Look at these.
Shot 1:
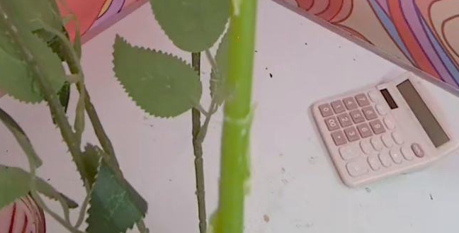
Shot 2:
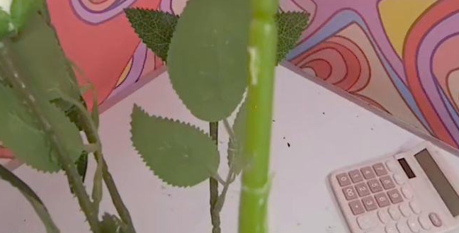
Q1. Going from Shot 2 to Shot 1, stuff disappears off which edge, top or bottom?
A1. Top

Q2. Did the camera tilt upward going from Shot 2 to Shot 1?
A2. No

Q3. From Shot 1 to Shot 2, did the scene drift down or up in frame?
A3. Down

